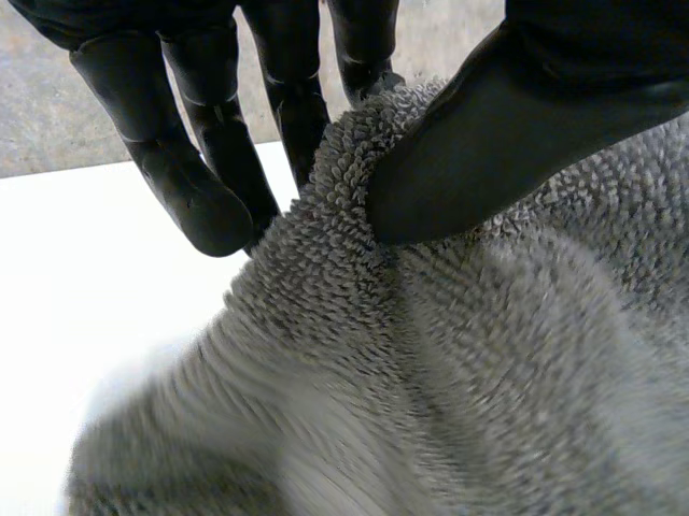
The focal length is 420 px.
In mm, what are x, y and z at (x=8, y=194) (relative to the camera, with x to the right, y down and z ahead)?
(-365, -73, 453)

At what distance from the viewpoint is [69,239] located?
35.8 centimetres

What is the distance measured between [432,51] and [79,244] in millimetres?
570

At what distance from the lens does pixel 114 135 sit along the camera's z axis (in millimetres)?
528

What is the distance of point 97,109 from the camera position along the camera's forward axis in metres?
0.509

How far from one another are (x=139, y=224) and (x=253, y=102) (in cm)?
28.1

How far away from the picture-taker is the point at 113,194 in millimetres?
443

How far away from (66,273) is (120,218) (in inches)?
3.43

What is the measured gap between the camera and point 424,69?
667mm

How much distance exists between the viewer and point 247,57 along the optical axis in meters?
0.553

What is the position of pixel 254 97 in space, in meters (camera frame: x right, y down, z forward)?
(-0.125, -0.227, 0.579)

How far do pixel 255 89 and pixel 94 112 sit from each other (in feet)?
0.661

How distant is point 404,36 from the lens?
2.061ft

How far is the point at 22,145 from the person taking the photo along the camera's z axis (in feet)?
1.621

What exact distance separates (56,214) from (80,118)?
0.169m

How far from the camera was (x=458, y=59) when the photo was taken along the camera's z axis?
2.248 ft

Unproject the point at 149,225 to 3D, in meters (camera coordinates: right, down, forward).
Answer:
(-0.176, -0.033, 0.377)
